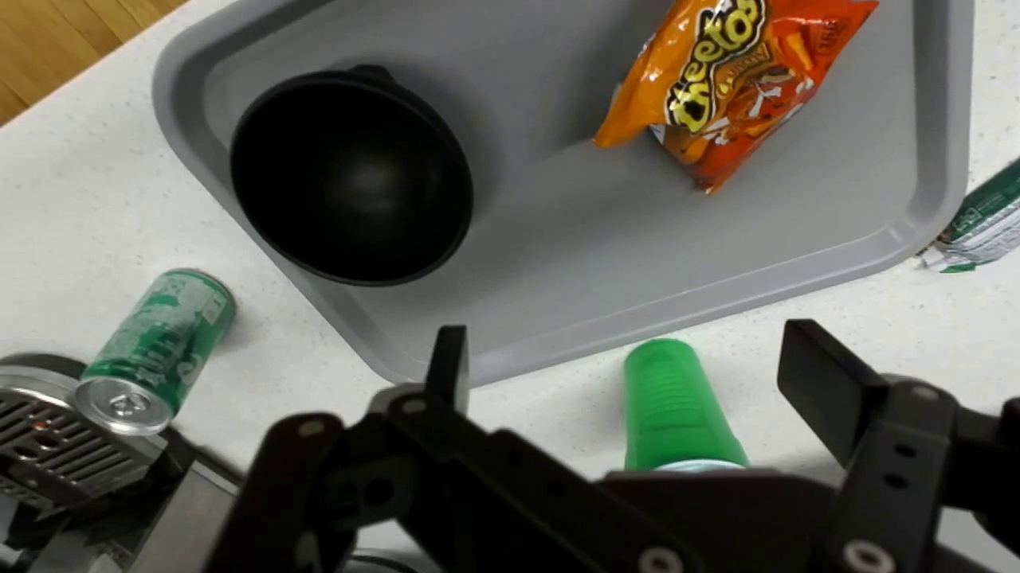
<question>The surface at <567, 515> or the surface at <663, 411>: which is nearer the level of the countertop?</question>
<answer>surface at <663, 411></answer>
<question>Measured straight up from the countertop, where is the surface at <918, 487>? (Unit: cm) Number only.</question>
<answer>27.4</answer>
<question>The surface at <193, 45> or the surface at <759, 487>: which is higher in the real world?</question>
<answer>surface at <759, 487></answer>
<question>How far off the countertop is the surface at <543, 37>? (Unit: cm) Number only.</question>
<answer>0.0</answer>
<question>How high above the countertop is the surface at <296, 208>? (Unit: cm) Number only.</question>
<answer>4.2</answer>
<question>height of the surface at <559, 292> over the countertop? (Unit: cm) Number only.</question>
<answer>0.0</answer>
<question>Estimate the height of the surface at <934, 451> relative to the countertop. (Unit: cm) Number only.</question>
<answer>26.6</answer>
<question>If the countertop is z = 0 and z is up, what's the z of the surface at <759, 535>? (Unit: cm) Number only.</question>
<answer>27.8</answer>
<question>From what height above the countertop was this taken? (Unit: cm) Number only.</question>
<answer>31.9</answer>
